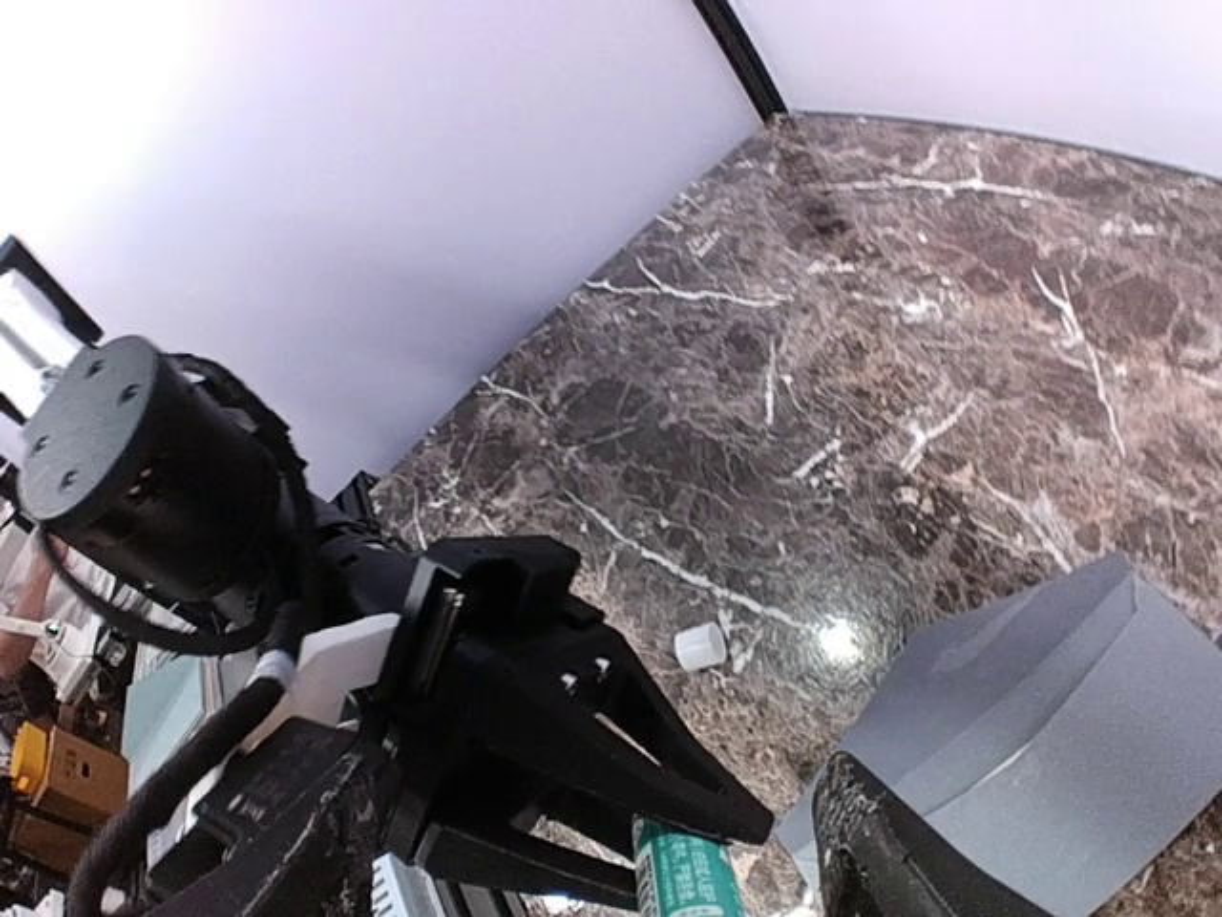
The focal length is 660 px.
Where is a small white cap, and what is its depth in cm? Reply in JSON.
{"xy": [697, 644], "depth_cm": 35.1}
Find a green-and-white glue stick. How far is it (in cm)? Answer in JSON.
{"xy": [684, 874], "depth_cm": 12.1}
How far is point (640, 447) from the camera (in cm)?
51.3
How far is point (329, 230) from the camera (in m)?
0.62
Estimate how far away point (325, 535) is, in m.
0.19
